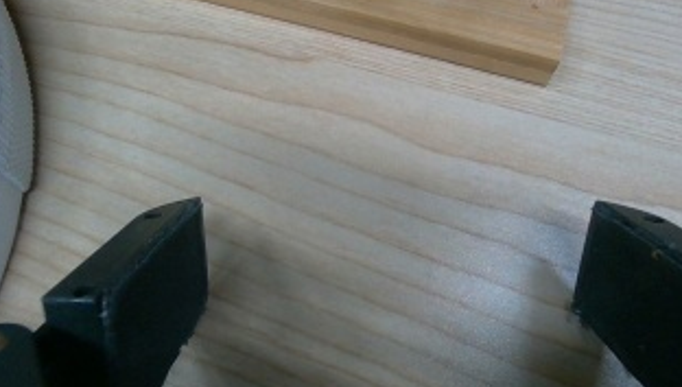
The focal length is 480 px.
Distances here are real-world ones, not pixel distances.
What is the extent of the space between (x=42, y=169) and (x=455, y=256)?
0.103 m

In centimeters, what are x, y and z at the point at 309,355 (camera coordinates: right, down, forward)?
(-0.6, 3.3, 9.6)

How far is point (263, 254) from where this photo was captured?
0.108 metres

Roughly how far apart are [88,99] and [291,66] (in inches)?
2.21

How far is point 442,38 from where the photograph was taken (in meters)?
0.130

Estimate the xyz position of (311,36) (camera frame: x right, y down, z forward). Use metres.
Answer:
(-0.009, -0.046, 0.141)

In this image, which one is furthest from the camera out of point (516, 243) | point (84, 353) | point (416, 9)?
point (416, 9)

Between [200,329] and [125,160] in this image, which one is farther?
[125,160]

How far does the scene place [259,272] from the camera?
4.15 inches

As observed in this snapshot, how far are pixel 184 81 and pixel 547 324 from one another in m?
0.110

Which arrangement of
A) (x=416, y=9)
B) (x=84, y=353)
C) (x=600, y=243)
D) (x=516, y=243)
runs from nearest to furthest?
(x=84, y=353), (x=600, y=243), (x=516, y=243), (x=416, y=9)

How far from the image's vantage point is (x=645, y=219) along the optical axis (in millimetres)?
79

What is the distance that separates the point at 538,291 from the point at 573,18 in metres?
0.090

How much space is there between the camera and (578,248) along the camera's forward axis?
108 mm

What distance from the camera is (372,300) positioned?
0.335 feet

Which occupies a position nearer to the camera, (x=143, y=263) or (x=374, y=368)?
(x=143, y=263)

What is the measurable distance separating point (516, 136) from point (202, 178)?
0.265 ft

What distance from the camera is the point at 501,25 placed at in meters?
0.129

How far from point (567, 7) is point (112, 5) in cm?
13.5

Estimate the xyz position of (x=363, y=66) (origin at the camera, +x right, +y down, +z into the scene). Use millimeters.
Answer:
(7, -36, 135)

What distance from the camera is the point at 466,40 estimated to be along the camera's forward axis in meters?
0.128

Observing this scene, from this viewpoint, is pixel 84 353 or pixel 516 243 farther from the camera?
pixel 516 243

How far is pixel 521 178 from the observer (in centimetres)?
11.7
